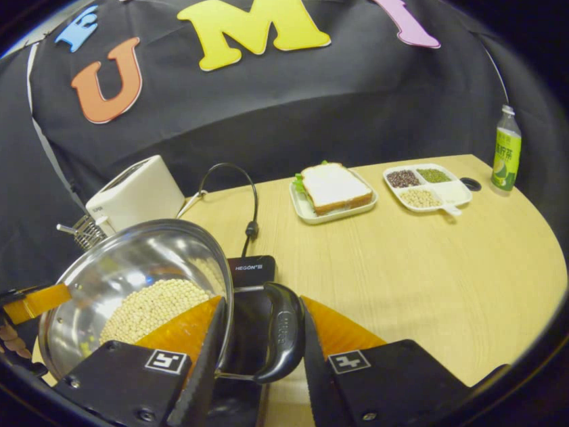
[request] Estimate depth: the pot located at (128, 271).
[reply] Close to 212 millimeters.
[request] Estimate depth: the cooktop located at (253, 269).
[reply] Close to 216 millimeters.
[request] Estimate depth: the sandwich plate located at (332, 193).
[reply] Close to 367 millimeters.
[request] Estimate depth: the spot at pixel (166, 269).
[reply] Close to 217 millimeters.
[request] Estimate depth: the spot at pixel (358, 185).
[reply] Close to 374 millimeters.
